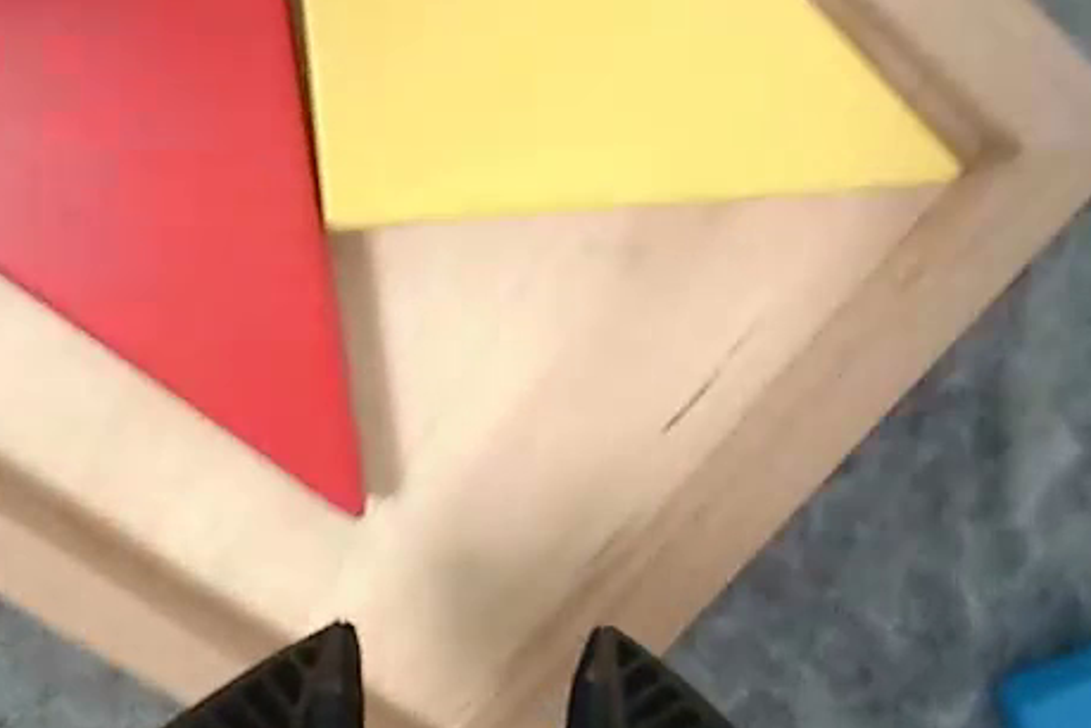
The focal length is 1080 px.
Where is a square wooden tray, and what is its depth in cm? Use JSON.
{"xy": [994, 186], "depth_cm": 13.1}
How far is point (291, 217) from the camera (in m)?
0.129
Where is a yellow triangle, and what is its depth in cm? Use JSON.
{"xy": [590, 53], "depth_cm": 12.4}
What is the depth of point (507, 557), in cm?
14.8
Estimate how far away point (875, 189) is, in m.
0.132
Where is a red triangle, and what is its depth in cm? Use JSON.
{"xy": [117, 160], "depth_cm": 12.6}
